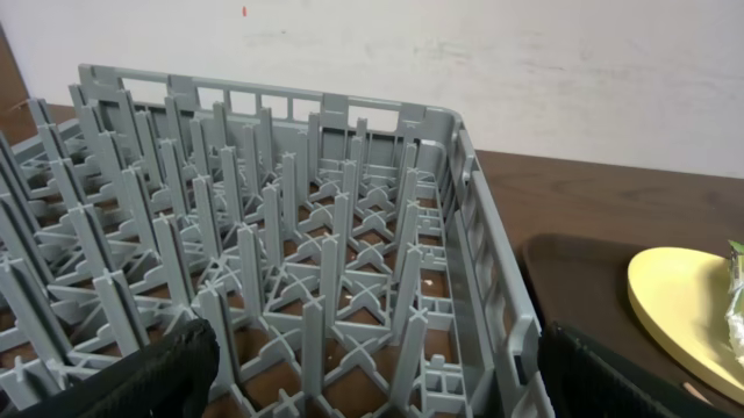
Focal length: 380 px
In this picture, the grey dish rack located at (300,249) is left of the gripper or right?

Left.

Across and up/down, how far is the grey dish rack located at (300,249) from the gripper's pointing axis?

Left: 6.6 cm / down: 10.8 cm.

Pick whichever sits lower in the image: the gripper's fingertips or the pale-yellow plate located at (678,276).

The gripper's fingertips.

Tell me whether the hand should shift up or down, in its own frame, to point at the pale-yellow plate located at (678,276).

Down.

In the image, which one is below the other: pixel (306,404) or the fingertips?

Pixel (306,404).

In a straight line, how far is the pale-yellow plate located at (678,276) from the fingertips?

41.1 cm.

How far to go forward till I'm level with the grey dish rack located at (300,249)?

21.6 cm.

